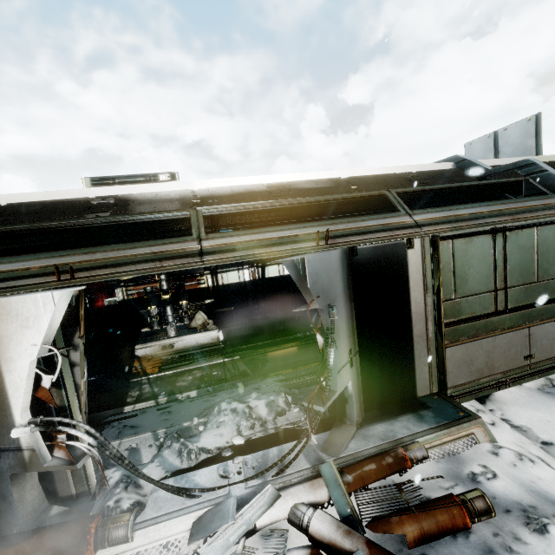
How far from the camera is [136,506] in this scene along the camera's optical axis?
3.23 m

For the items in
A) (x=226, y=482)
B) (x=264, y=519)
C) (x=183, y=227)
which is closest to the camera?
(x=264, y=519)

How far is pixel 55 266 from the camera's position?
334 centimetres

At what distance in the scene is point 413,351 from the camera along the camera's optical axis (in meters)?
4.60

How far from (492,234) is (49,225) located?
6.89 m

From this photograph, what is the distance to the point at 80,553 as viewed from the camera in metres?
2.83

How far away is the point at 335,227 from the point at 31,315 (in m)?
3.97

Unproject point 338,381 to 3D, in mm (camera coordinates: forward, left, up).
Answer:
(3660, -806, -1378)

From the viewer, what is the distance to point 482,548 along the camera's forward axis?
2.56m

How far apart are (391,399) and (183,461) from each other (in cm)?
332

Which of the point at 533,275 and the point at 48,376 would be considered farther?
the point at 533,275

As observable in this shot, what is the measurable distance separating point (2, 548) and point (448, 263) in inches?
255

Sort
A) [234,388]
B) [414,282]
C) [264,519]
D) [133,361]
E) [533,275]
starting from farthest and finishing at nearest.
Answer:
[133,361]
[234,388]
[533,275]
[414,282]
[264,519]

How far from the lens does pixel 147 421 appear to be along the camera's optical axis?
574 cm

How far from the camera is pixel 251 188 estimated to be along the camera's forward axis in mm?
6266

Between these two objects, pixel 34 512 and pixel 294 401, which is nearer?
pixel 34 512

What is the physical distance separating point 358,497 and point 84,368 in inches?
149

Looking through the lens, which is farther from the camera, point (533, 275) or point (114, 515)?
point (533, 275)

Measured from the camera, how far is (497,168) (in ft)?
22.3

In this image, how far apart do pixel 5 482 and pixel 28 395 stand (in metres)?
1.07

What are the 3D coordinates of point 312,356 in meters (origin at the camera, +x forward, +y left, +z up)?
(7.93, -1.00, -2.27)

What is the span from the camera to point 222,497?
10.8ft

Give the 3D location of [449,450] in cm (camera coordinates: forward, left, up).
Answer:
(379, -235, -236)
